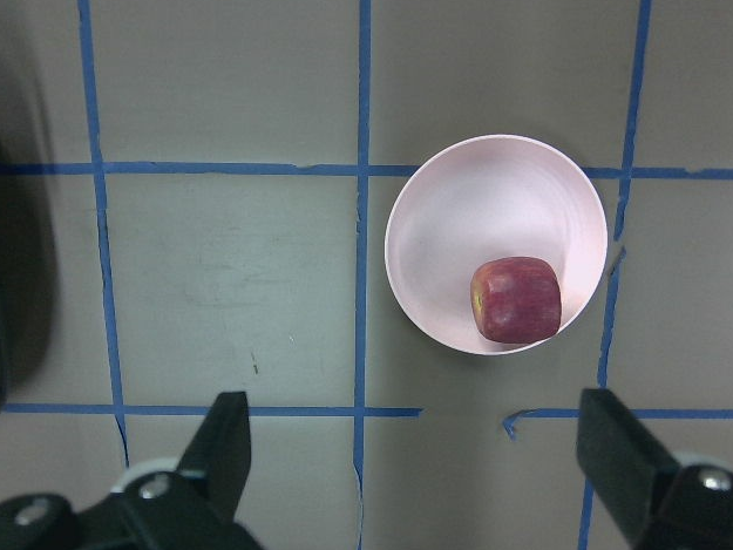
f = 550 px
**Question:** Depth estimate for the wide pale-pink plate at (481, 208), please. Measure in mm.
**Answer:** 495 millimeters or so.

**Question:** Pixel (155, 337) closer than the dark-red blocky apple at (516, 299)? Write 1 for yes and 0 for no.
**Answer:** 0

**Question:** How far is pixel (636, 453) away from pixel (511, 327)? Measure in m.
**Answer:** 0.341 meters

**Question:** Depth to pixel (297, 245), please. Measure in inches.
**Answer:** Depth: 19.9 inches.

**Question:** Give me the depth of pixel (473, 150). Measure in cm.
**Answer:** Roughly 46.8 centimeters.

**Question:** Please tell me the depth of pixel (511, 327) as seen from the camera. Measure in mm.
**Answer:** Approximately 446 millimeters.

